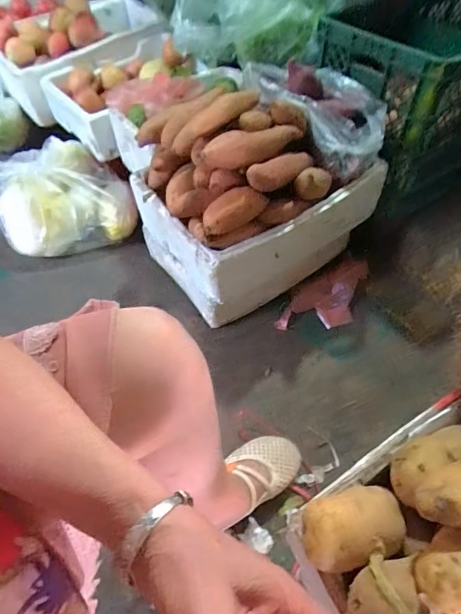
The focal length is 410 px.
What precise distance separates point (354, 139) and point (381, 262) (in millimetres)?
352

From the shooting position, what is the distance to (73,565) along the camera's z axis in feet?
0.966

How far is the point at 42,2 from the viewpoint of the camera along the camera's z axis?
1.493 metres

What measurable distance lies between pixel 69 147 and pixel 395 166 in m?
0.845

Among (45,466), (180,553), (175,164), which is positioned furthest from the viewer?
(175,164)

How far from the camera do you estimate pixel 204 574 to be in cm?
21.1

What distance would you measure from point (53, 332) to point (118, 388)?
79 mm

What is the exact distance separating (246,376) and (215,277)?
0.757 ft

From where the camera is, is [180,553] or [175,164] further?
[175,164]

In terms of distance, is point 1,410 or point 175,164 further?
point 175,164

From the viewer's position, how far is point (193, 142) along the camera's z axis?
0.694m

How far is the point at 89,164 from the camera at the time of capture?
1.133m

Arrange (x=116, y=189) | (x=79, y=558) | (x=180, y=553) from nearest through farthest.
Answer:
(x=180, y=553) < (x=79, y=558) < (x=116, y=189)

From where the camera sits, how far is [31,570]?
26.3cm

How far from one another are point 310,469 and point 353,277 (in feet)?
1.669

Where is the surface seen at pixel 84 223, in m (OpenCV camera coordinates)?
(-0.373, -0.216, 1.039)

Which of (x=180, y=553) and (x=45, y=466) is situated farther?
(x=45, y=466)

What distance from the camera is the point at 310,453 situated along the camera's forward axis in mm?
753

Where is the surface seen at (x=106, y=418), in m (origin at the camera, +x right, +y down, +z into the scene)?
(-0.098, 0.088, 0.322)

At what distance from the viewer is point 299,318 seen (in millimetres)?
959

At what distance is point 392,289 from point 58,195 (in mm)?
859

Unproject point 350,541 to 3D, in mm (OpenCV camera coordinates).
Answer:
(116, 227, 397)

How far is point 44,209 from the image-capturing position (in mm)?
978
